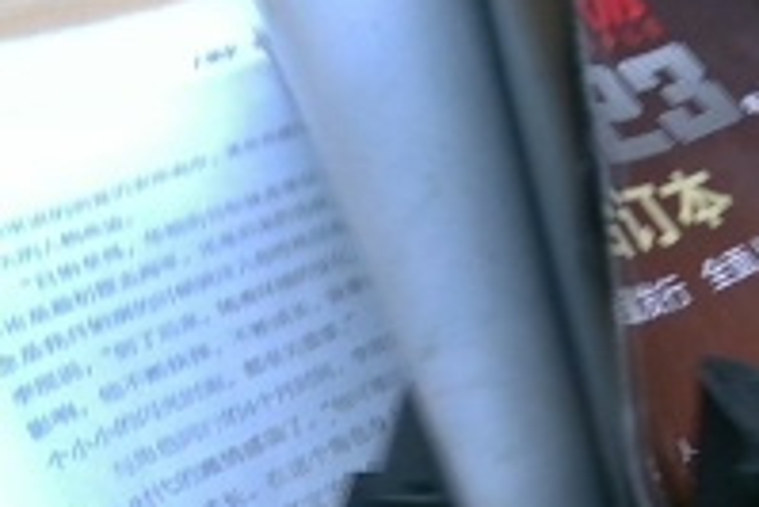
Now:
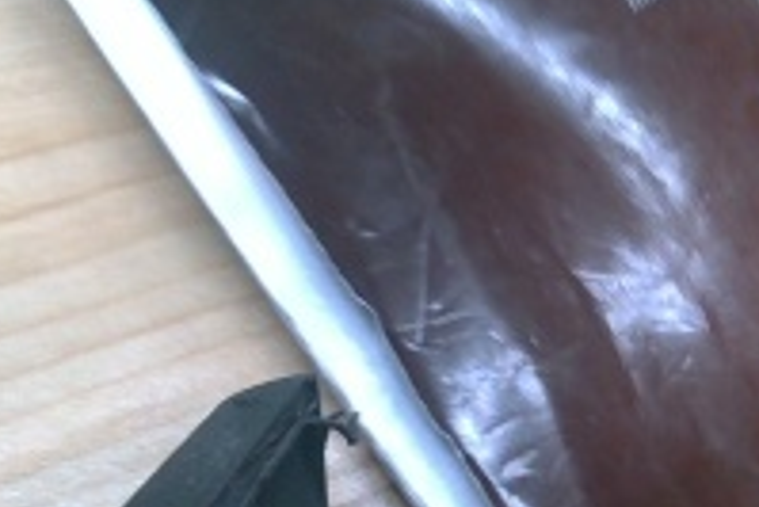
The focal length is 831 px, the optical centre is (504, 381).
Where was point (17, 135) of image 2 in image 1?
out of view
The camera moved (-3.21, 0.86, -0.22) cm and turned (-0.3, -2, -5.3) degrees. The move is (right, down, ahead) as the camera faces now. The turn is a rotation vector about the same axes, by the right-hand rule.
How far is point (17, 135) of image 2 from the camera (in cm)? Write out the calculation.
Same point in image 1: out of view, so can't triangulate
Depth by eye ≈ 13.2 cm
